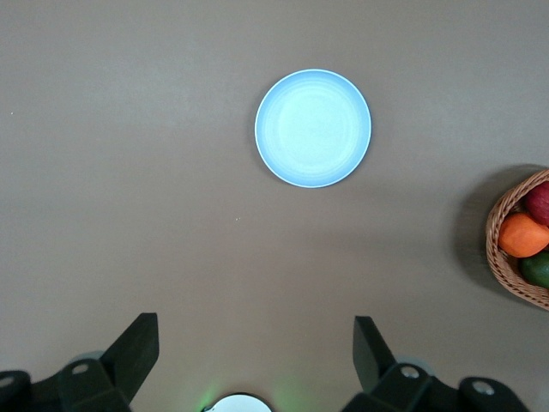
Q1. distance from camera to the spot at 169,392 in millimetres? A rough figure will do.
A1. 727

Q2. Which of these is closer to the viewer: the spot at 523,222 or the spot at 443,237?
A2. spot at 523,222

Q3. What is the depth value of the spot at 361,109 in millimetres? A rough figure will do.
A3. 566

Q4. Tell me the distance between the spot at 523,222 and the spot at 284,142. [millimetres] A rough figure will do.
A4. 423

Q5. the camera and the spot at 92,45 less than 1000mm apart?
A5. yes

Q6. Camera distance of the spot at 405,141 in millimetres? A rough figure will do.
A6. 595

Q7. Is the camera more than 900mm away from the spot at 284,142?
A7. no

